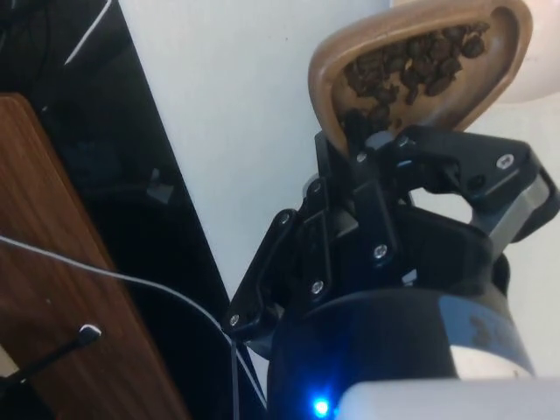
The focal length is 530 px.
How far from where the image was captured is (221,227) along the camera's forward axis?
0.538 metres

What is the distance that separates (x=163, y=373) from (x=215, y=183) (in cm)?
48.5

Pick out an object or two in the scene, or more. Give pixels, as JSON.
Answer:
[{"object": "cup", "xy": [419, 63]}]

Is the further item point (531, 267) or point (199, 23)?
point (531, 267)

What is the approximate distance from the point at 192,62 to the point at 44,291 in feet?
1.825

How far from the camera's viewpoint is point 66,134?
23.34 inches

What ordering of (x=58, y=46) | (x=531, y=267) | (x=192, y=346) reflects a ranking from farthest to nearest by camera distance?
(x=192, y=346)
(x=58, y=46)
(x=531, y=267)

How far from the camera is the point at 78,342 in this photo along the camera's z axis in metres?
0.841

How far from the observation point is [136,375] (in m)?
0.907

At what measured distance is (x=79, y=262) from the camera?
28.88 inches

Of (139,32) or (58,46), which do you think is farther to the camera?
(58,46)

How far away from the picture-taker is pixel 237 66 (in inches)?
16.16

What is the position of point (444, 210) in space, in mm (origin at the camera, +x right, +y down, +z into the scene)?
(130, -7, 430)

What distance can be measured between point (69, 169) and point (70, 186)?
0.080 ft

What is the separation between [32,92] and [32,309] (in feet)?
1.462

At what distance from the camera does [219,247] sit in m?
0.560

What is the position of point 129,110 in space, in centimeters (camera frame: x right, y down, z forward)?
(-14.6, -10.4, 51.2)

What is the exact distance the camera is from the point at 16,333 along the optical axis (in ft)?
3.197
